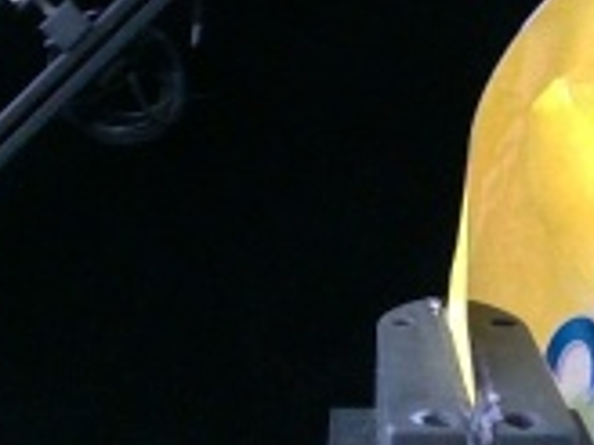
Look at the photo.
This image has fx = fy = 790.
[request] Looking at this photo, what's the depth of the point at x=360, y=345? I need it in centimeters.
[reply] About 108.8 centimeters.
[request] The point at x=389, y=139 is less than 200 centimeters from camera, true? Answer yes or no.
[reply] Yes.
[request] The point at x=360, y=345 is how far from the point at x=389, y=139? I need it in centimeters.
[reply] About 28.7 centimeters.
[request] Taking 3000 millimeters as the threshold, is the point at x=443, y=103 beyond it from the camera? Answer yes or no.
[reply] No.
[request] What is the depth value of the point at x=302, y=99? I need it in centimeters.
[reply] About 98.9 centimeters.
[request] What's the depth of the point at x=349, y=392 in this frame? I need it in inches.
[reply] About 43.3 inches.
